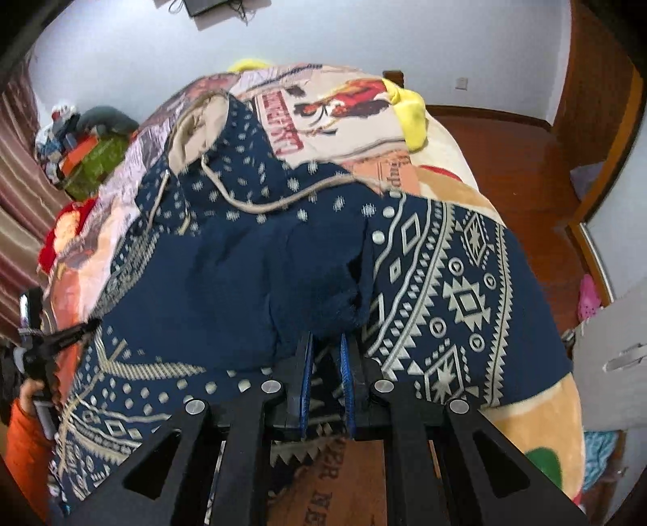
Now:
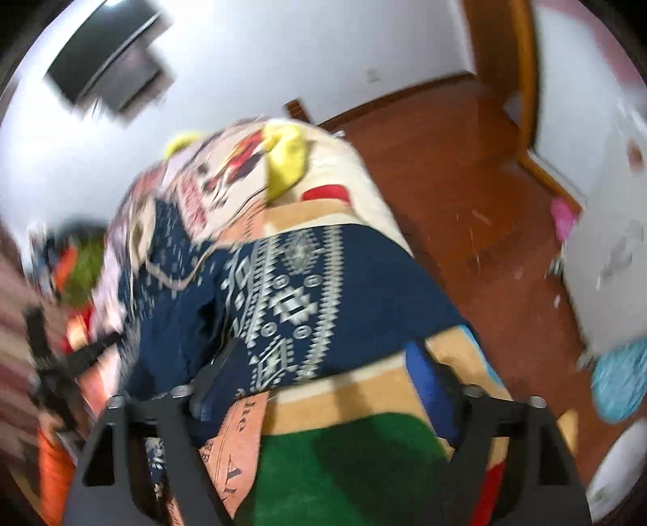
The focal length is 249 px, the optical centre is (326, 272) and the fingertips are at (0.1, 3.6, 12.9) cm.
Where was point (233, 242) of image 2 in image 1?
[384, 184]
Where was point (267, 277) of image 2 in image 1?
[441, 254]
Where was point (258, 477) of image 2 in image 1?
out of view
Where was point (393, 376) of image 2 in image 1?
[543, 411]
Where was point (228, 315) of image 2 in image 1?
[373, 285]
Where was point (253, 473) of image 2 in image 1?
out of view
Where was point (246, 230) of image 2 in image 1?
[391, 176]
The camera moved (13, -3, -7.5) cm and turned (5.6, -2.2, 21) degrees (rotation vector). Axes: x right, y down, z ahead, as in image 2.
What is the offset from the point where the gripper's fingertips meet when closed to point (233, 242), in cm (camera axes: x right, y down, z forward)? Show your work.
In image 1: (384, 184)
Lens distortion: small
Corrected for the turn = (384, 184) rotated by (-5.6, 2.2, -21) degrees = (362, 193)
Shift in x = 362 - 233 = 129 px
Pixels from centre = 362 - 326 = 36 px
Depth = (focal length × move right - pixels from centre × move ahead) / shift = (249 × 13 - 36 × (-7.5)) / 129 = (3237 - (-270)) / 129 = 3507 / 129 = 27.2 cm
Right of the camera ≈ -10.6 cm
Down from the camera ≈ -3.5 cm
From the fingertips = (right, down, depth) - fingertips = (-10.6, -3.5, 27.2) - (0.1, 3.6, 12.9) = (-10.7, -7.1, 14.3) cm
Between the fingers? no
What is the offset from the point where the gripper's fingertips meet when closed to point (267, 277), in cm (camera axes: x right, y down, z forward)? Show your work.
In image 1: (441, 254)
Lens distortion: small
Corrected for the turn = (441, 254) rotated by (-5.6, 2.2, -21) degrees = (441, 236)
Shift in x = 441 - 267 = 174 px
Pixels from centre = 441 - 326 = 115 px
Depth = (focal length × move right - pixels from centre × move ahead) / shift = (249 × 13 - 115 × (-7.5)) / 174 = (3237 - (-862.5)) / 174 = 4099.5 / 174 = 23.6 cm
Right of the camera = (x - centre x) × depth / focal length = (267 - 326) × 23.6 / 249 = -5.6 cm
Down from the camera = (y - centre y) × depth / focal length = (277 - 272) × 23.6 / 249 = 0.5 cm
From the fingertips = (right, down, depth) - fingertips = (-5.6, 0.5, 23.6) - (0.1, 3.6, 12.9) = (-5.7, -3.1, 10.7) cm
Between the fingers? no
